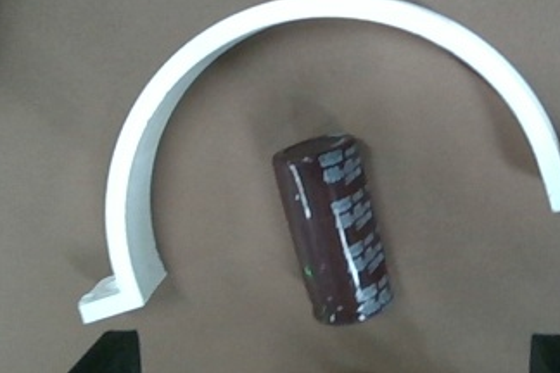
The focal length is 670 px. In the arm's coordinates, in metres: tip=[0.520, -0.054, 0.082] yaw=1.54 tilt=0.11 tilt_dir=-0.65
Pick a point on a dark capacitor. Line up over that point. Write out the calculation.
Dark capacitor: at (334, 229)
Where the gripper would land: (358, 268)
Error right in the image ≈ -0.007 m
Error up in the image ≈ 0.014 m
Image right, in the arm's axes = (cos(yaw), sin(yaw)) = (cos(1.54), sin(1.54)) = (0.031, 1.000)
Image up, in the arm's axes = (-sin(yaw), cos(yaw)) = (-1.000, 0.031)
Move = error right × image right + error up × image up = -0.007 × (0.031, 1.000) + 0.014 × (-1.000, 0.031) = (-0.014, -0.007) m
Target = tip + move = (0.520, -0.054) + (-0.014, -0.007) = (0.506, -0.061) m
Length of the move = √((-0.014)² + (-0.007)²) = 0.016 m
Lined up before moving (within 0.02 m)? 0.016 < 0.02, so yes
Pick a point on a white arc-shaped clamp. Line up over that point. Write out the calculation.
White arc-shaped clamp: at (337, 7)
Where the gripper would land: (358, 268)
Error right in the image ≈ -0.005 m
Error up in the image ≈ 0.087 m
Image right, in the arm's axes = (cos(yaw), sin(yaw)) = (cos(1.54), sin(1.54)) = (0.031, 1.000)
Image up, in the arm's axes = (-sin(yaw), cos(yaw)) = (-1.000, 0.031)
Move = error right × image right + error up × image up = -0.005 × (0.031, 1.000) + 0.087 × (-1.000, 0.031) = (-0.087, -0.002) m
Target = tip + move = (0.520, -0.054) + (-0.087, -0.002) = (0.433, -0.056) m
Length of the move = √((-0.087)² + (-0.002)²) = 0.087 m
Lined up before moving (within 0.02 m)? 0.087 ≥ 0.02, so no
